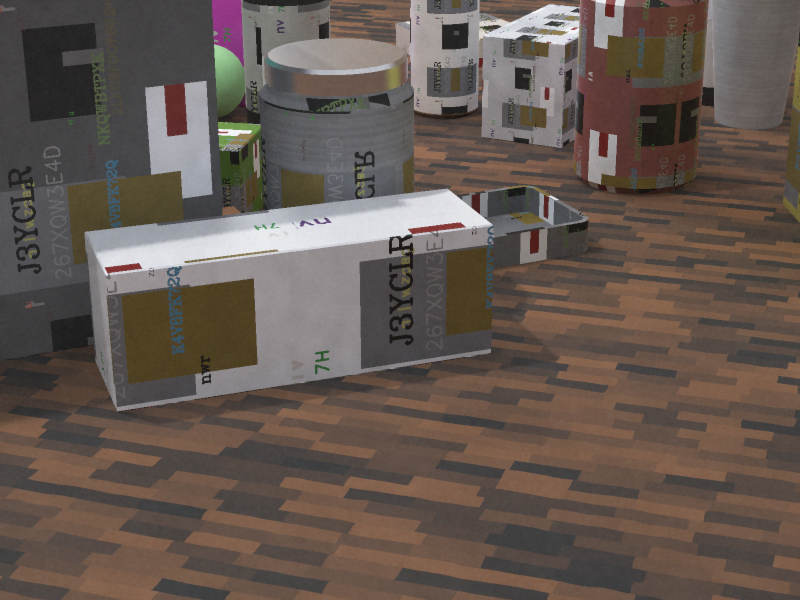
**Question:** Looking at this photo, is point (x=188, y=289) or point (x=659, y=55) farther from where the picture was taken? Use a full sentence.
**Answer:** Seen from the camera, of point (x=188, y=289) and point (x=659, y=55) the further one is point (x=659, y=55).

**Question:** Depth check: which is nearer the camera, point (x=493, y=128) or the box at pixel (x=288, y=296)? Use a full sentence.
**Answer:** Of point (x=493, y=128) and the box at pixel (x=288, y=296), the camera is closer to the box at pixel (x=288, y=296).

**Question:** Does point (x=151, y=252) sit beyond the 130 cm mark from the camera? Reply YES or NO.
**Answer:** NO

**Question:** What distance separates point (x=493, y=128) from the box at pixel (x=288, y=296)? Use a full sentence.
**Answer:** Going straight from point (x=493, y=128) to the box at pixel (x=288, y=296) covers 43.8 cm.

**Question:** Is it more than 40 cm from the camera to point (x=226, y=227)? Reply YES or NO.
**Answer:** YES

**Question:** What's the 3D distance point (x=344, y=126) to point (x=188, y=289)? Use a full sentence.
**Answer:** The distance from point (x=344, y=126) to point (x=188, y=289) is 12.6 cm.

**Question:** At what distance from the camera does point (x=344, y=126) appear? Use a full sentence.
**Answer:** Point (x=344, y=126) lies at roughly 77.9 cm from the camera.

